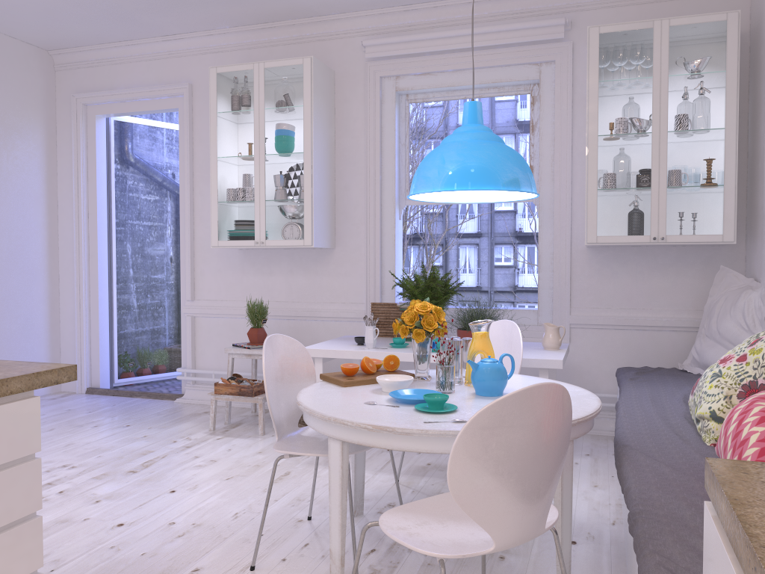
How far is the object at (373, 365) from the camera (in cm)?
286.6
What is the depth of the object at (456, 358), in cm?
275.9
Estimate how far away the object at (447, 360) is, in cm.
254.7
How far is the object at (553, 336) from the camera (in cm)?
390.6
